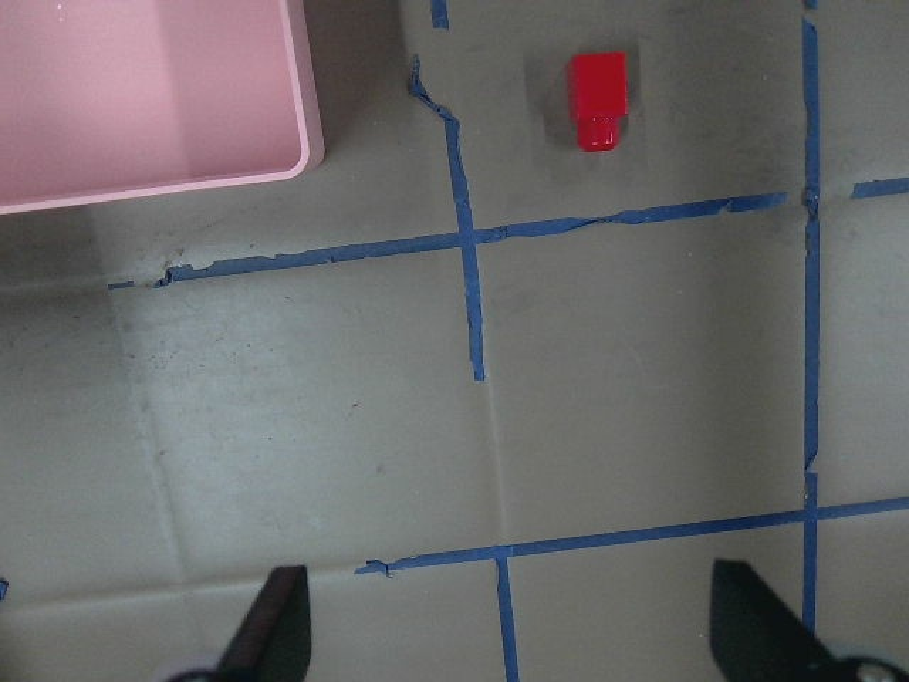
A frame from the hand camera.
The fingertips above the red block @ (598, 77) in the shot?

No.

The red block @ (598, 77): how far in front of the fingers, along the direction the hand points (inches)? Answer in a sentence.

For the fingertips to be even with the red block @ (598, 77), the arm must advance 10.3 in.

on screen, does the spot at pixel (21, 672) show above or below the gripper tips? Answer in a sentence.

The spot at pixel (21, 672) appears below the gripper tips in the photo.

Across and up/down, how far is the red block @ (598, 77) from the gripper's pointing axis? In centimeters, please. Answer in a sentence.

The sideways and vertical offset from the gripper's axis to the red block @ (598, 77) is 7.4 cm right and 19.7 cm up.

